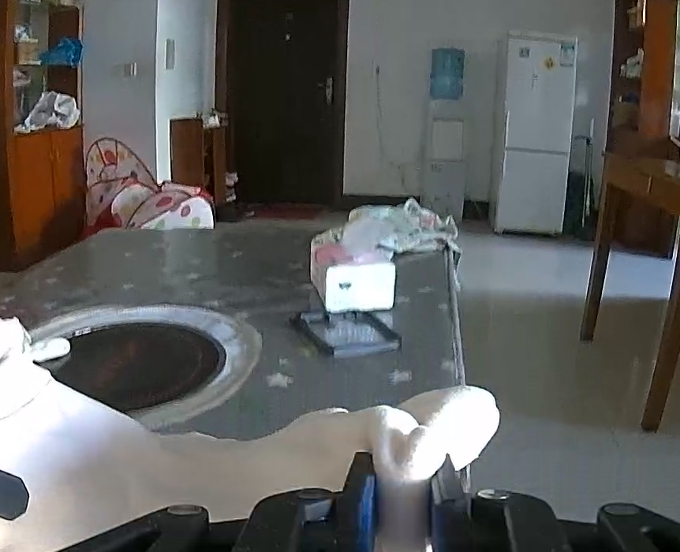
camera to point x=58, y=27 distance pls
A rough figure will do.
Answer: Roughly 350 cm.
Estimate the distance between the camera and point x=526, y=145. A rough figure will do.
Answer: It's 386 cm away.
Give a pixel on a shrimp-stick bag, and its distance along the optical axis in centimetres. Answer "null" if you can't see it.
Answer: null
Find the fridge. Give the pixel, then the depth in centimetres. Answer "null" if you can't see it.
Answer: x=535, y=132, 382 cm
Find the hotplate. Give the pixel, then the depth in centimetres. Answer "null" if you can't see it.
Answer: x=140, y=364, 58 cm
